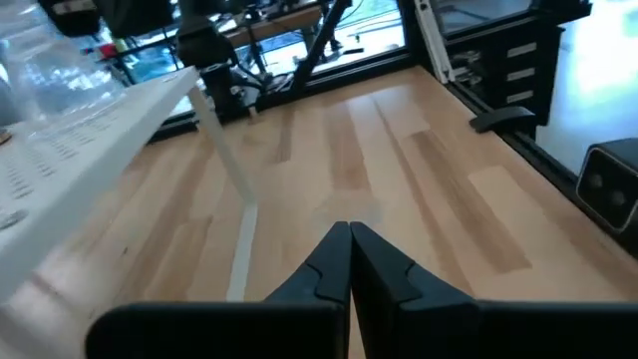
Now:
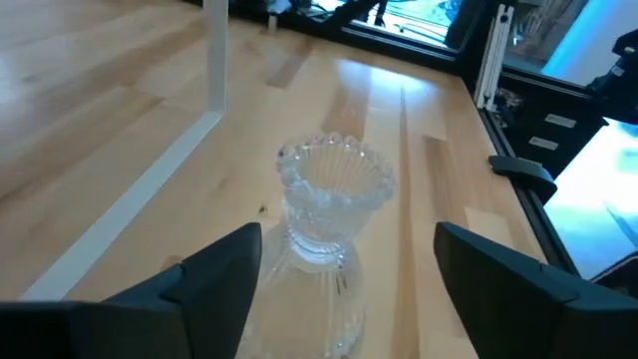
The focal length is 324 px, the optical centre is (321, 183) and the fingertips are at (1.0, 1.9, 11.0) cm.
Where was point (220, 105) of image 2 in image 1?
[252, 198]
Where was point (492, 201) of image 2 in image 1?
[486, 157]
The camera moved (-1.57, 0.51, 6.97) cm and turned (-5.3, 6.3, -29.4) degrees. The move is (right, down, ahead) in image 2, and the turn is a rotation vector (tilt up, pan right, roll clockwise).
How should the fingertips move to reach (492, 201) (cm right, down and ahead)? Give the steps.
Same point in image 1: (486, 157)
Lens distortion: small
Corrected for the turn = (486, 157) rotated by (5.3, -6.3, 29.4) degrees = (444, 202)
Shift in x = 444 − 492 = -48 px
Pixels from centre = 444 − 321 = 123 px
Depth = (focal length × move right − pixels from centre × move ahead) ÷ shift = (324 × (-1.57) − 123 × 6.97) ÷ (-48) = (-508.68 − 857.31) ÷ (-48) = -1365.99 ÷ (-48) = 28.5 cm
Right of the camera ≈ 15.2 cm
Down from the camera ≈ 1.6 cm
Offset = (right, down, depth) − fingertips = (15.2, 1.6, 28.5) − (1.0, 1.9, 11.0) = (14.2, -0.3, 17.5) cm
If I closed now, would that point be between the fingertips? no
